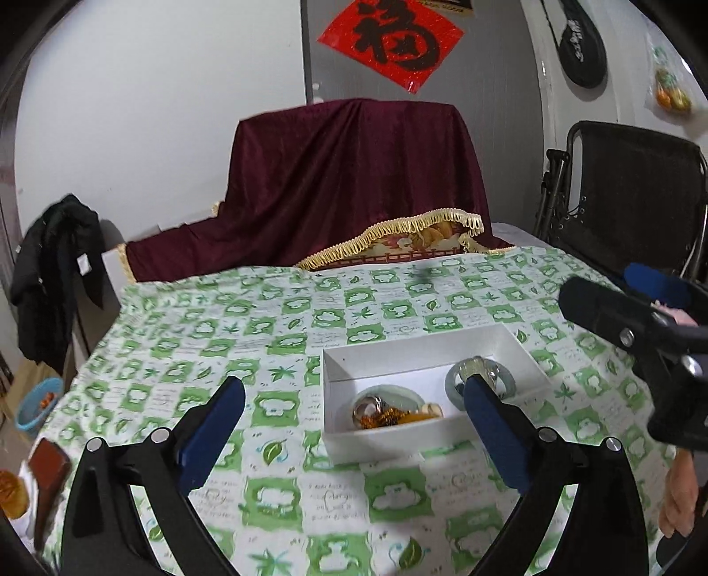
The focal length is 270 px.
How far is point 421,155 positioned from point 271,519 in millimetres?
516

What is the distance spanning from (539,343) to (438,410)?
0.164 m

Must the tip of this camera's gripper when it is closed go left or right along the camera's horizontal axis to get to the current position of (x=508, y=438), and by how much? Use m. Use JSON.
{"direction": "right", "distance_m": 0.048}

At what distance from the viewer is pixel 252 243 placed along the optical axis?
0.428 metres

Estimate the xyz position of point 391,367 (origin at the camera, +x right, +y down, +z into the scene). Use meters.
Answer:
(0.036, 0.065, 0.261)

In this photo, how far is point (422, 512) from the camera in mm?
142

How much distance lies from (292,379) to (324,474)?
11.0 centimetres

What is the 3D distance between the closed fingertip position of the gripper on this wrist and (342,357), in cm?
12.0

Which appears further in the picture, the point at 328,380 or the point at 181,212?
the point at 181,212

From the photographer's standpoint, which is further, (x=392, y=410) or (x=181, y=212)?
(x=181, y=212)

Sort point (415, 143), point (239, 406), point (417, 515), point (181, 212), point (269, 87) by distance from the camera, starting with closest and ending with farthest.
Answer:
1. point (239, 406)
2. point (417, 515)
3. point (415, 143)
4. point (269, 87)
5. point (181, 212)

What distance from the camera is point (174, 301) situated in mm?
440

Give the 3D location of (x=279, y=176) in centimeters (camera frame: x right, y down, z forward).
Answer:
(-12.3, -20.4, 40.1)

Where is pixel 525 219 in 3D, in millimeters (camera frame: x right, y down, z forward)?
(596, -287, 785)

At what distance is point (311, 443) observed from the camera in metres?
0.201

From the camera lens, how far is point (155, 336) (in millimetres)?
341

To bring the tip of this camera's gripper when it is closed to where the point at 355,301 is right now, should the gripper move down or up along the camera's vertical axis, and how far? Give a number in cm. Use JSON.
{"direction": "up", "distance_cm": 3.4}

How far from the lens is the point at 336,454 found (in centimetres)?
17.5

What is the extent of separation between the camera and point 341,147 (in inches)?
15.58

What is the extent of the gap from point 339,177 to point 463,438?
0.410m

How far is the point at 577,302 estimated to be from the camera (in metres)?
0.079

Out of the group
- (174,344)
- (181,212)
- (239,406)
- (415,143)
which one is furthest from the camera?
(181,212)

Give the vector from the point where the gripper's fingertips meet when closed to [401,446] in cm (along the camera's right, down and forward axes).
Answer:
(3.4, 7.1, 4.6)

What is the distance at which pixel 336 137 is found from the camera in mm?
386

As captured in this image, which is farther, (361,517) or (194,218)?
(194,218)

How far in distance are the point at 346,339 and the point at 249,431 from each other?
154mm

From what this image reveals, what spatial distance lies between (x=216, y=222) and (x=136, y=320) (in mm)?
247
